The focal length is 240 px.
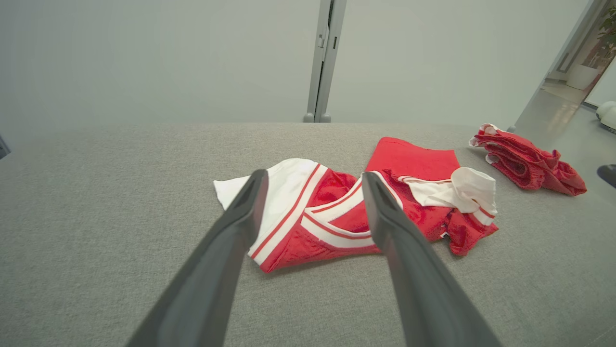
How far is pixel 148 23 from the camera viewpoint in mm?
611

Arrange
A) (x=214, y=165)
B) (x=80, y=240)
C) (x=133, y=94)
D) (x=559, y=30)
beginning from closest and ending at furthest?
(x=80, y=240)
(x=214, y=165)
(x=133, y=94)
(x=559, y=30)

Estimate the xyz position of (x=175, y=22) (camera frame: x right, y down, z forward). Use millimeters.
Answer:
(-359, -392, 627)

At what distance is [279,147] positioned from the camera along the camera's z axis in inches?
15.91

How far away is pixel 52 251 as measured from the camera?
0.700 ft

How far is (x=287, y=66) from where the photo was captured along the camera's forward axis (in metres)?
0.769

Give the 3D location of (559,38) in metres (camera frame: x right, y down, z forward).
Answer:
(1.099, -0.555, 0.954)

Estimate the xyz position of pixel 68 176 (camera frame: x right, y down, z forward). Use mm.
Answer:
(-317, 13, 297)

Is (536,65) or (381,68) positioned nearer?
(381,68)

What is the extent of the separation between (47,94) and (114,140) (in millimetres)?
538

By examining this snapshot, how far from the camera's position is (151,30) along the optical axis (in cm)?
62.2

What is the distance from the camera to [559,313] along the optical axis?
0.786 ft

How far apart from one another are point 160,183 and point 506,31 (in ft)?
4.087

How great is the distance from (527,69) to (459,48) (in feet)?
1.399

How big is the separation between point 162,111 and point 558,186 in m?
1.002

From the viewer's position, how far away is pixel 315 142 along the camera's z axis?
1.428 feet

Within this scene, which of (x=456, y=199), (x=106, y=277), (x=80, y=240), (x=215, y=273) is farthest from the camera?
(x=456, y=199)

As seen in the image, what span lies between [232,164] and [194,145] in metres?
0.084

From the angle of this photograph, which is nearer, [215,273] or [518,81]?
[215,273]

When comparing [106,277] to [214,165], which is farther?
[214,165]

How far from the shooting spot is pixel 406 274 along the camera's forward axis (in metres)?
0.065

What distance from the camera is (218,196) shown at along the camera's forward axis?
286 mm

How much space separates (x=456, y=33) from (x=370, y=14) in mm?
357
